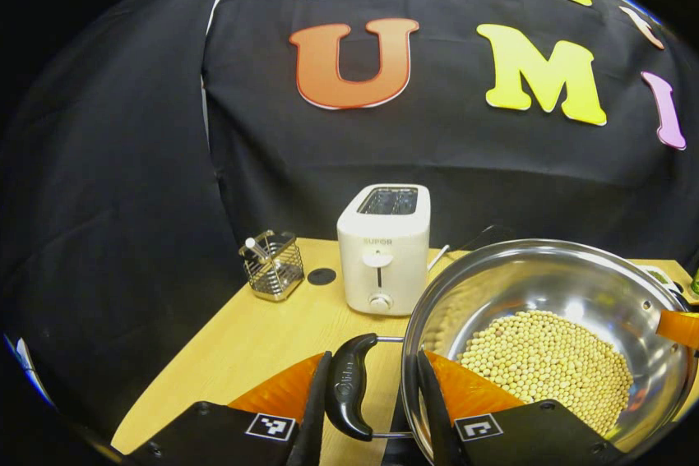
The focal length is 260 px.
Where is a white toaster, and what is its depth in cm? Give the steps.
Pixel: (382, 223)
Endpoints: (340, 249), (428, 249)
Apparent size = 428 - 340 = 88 px
True size: about 10.6 cm
Distance = focal length * true size / apparent size = 260 * 10.6 / 88 = 31.3 cm
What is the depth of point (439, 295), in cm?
19.6
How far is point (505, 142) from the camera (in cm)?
52.0
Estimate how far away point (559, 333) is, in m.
0.204
